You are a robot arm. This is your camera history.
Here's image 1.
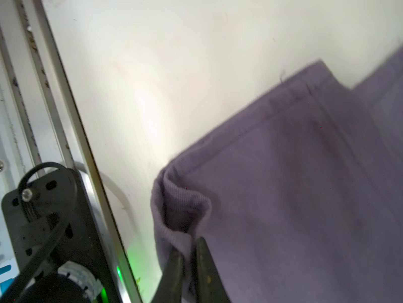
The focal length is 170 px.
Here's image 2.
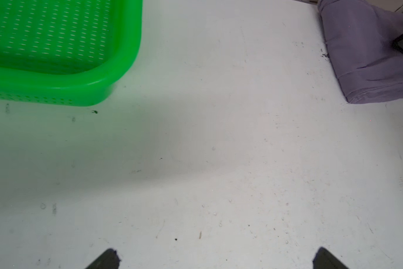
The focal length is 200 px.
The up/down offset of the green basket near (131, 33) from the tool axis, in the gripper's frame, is 9 cm up.
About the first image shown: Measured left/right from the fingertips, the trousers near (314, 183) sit 9 cm to the right.
